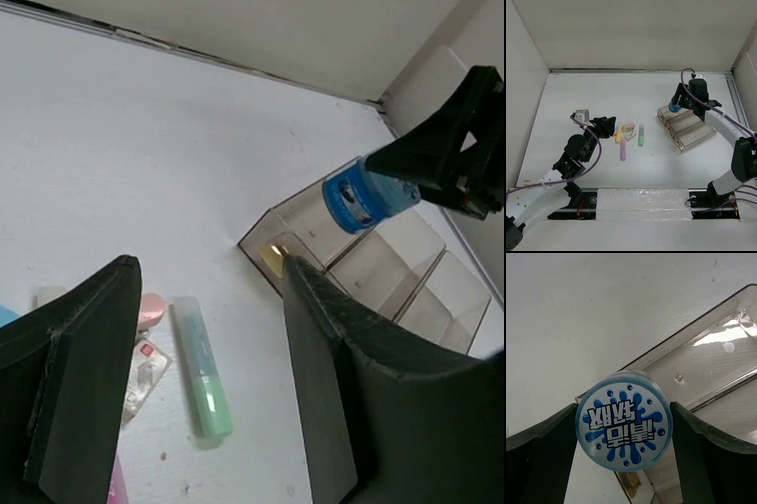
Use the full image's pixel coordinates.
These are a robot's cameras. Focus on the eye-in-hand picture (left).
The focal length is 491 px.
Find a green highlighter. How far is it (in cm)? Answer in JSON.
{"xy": [203, 367], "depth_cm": 39.3}
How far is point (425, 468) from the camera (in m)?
0.051
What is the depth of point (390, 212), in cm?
45.2
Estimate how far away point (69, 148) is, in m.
0.479
